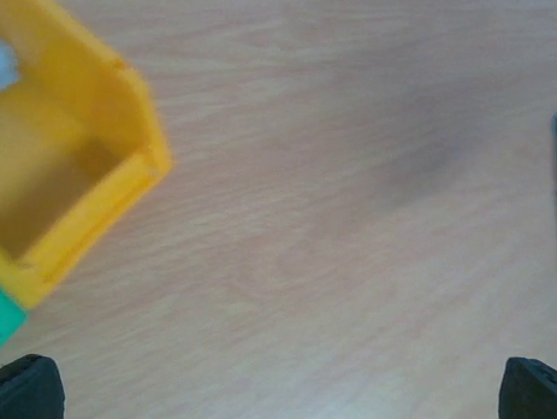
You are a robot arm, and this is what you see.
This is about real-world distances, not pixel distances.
[INFO] point column 163, row 313 to point column 457, row 186 straight line: 31.7 centimeters
[INFO] point column 259, row 143-point column 23, row 291 closer to camera: Point column 23, row 291
[INFO] lens-to-point column 457, row 186 distance: 47.0 centimeters
[INFO] point column 163, row 313 depth estimate: 30.3 centimeters
[INFO] proximity winner point column 285, row 352 vs point column 369, row 98: Point column 285, row 352
